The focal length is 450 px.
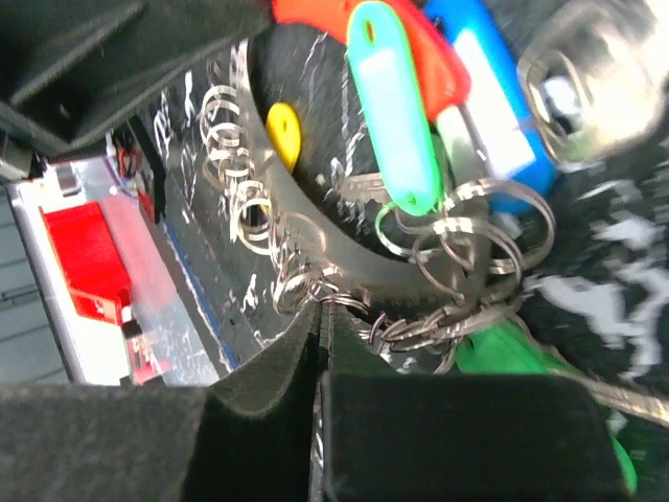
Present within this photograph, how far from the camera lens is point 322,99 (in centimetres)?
14.3

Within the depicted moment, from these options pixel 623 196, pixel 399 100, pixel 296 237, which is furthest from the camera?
pixel 296 237

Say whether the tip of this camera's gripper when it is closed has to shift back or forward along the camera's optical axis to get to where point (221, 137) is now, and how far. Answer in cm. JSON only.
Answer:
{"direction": "forward", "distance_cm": 5.4}

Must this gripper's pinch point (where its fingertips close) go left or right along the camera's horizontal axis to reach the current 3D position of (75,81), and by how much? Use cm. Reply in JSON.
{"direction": "left", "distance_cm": 7.6}

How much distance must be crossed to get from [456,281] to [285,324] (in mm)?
126

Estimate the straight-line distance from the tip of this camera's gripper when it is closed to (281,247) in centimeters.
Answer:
4.2

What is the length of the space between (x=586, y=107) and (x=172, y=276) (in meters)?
0.38

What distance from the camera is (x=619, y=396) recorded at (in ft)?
0.29

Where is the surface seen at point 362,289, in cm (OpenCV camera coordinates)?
(0.9, 1.2, 14.4)

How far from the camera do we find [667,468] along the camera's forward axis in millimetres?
85

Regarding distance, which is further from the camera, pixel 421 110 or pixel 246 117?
pixel 246 117

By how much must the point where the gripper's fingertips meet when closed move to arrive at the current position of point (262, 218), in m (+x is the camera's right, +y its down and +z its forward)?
(-0.026, -0.033, 0.045)

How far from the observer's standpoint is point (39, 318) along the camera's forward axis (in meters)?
2.10

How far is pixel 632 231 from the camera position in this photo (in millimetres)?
78

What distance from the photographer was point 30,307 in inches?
83.25

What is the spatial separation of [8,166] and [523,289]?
0.497 feet

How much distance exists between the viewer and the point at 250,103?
0.579 feet

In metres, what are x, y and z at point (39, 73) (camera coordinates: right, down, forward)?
(-0.084, -0.050, 0.130)

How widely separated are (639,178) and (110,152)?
425mm

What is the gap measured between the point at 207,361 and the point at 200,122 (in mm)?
230

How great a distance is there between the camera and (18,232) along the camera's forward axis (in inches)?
89.58

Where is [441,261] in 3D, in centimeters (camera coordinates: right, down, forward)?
(2.7, 0.3, 11.4)

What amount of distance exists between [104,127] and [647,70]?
14.8 centimetres

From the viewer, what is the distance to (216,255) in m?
0.28

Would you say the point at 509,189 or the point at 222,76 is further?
the point at 222,76

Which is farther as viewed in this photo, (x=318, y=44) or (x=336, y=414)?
(x=318, y=44)

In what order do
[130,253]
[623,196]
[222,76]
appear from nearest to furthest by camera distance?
[623,196] → [222,76] → [130,253]
